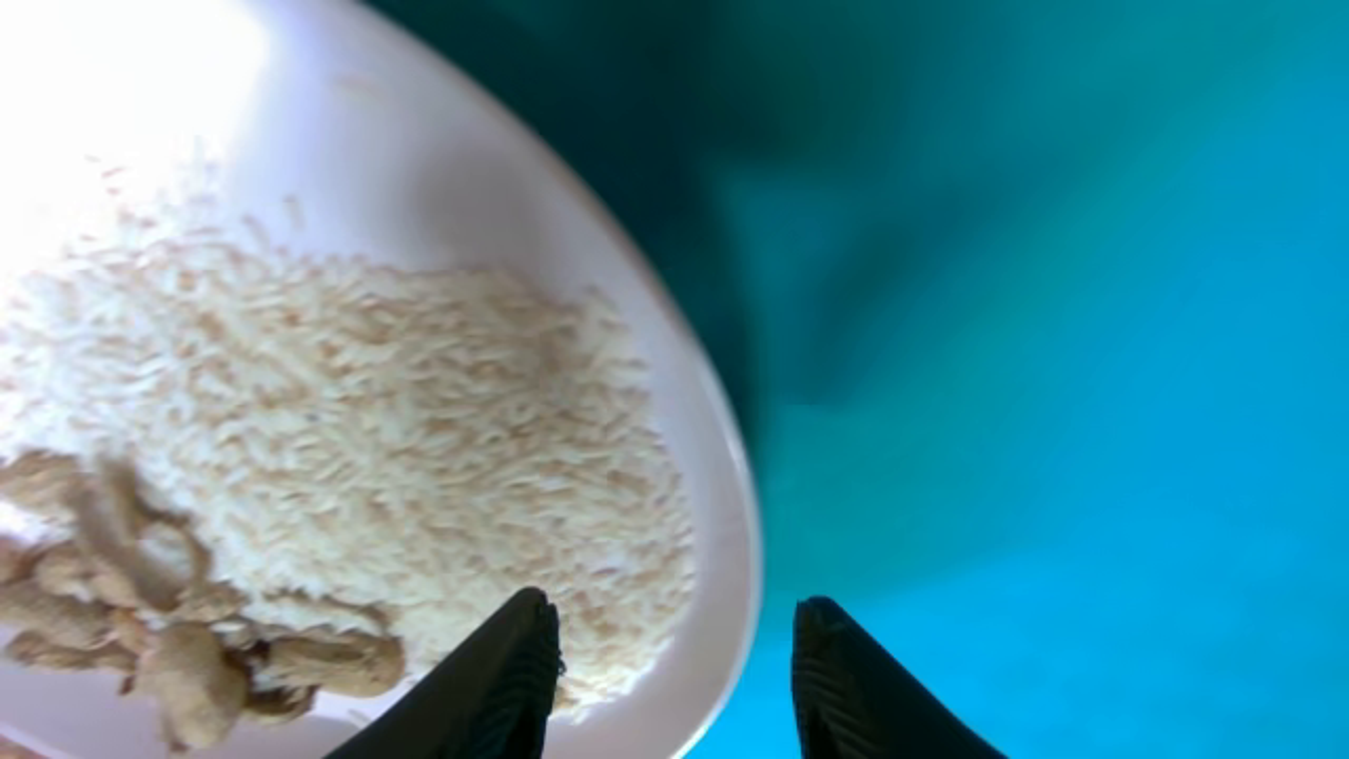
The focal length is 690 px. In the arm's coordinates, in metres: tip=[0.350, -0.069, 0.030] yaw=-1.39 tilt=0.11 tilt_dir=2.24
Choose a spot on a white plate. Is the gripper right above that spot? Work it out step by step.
White plate: pixel (275, 106)
Where the gripper would land: (685, 510)
Offset right in the picture ≈ -0.057 m
Offset up in the picture ≈ 0.063 m
Picture right, in the arm's axes = (cos(yaw), sin(yaw)) = (cos(-1.39), sin(-1.39)) = (0.180, -0.984)
Picture up, in the arm's axes = (-sin(yaw), cos(yaw)) = (0.984, 0.180)
Move = offset right × picture right + offset up × picture up = -0.057 × (0.180, -0.984) + 0.063 × (0.984, 0.180) = (0.052, 0.067) m
Target = tip + move = (0.350, -0.069) + (0.052, 0.067) = (0.402, -0.002) m
Distance to move = √(0.052² + 0.067²) = 0.085 m
Lined up (within 0.02 m)? 0.085 ≥ 0.02, so no
